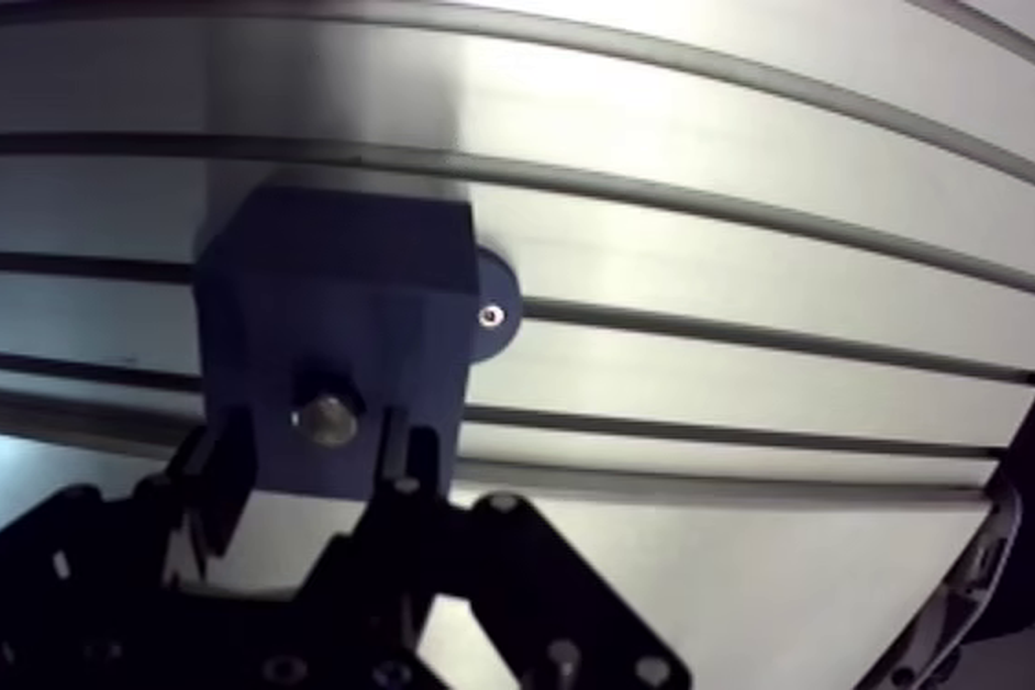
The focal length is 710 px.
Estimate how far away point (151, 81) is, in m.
0.209
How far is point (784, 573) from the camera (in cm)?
32.4
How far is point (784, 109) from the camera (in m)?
0.213
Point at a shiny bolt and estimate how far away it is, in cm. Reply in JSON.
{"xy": [327, 422], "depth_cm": 17.4}
